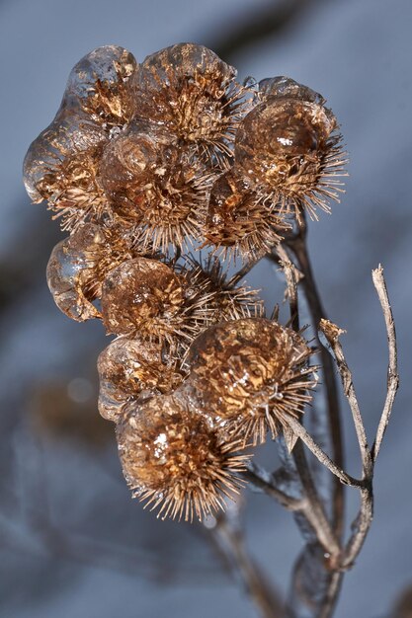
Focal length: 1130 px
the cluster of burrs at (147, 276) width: 5.9 cm
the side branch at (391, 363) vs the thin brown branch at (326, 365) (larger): the thin brown branch
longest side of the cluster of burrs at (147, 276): 9.4 cm
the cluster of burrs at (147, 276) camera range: 22.1 cm
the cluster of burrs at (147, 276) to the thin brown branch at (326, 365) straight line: 7.5 cm
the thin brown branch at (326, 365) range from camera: 28.0 cm
